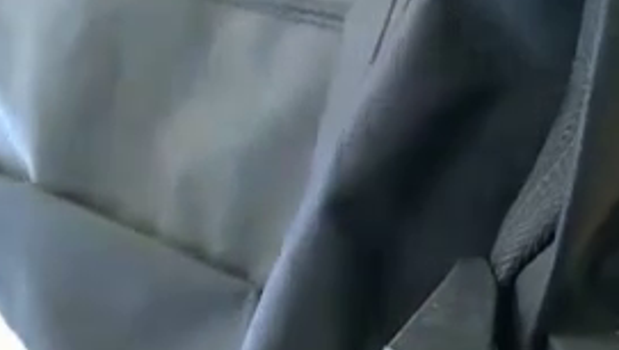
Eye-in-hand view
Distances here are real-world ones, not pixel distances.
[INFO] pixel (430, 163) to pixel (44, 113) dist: 6.9 in
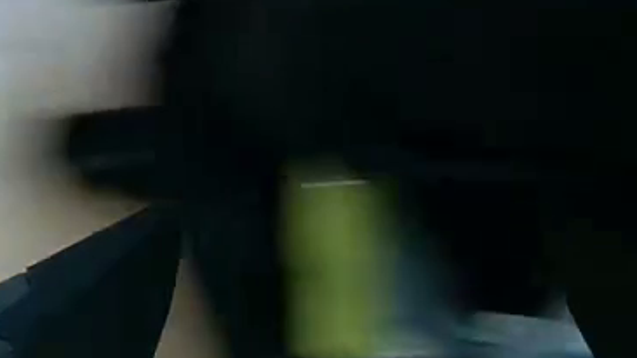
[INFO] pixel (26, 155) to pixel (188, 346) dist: 3.4 in
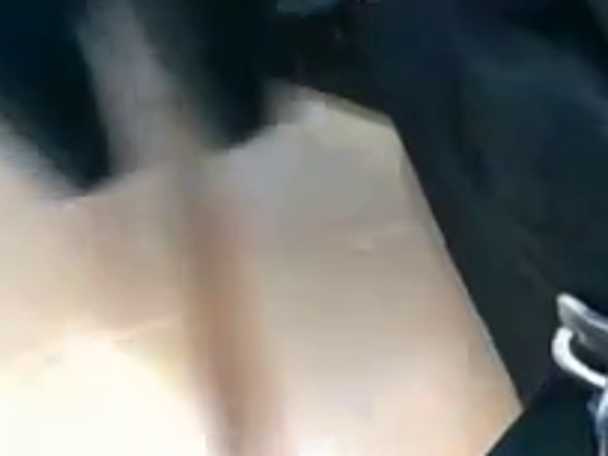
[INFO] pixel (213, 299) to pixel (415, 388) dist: 1.5 in
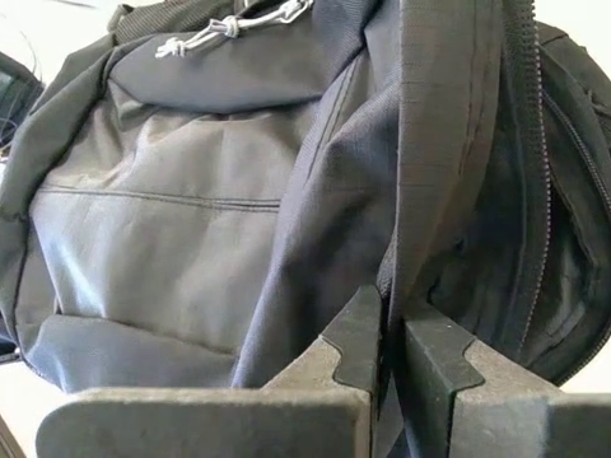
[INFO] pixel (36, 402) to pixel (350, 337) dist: 17.7 in
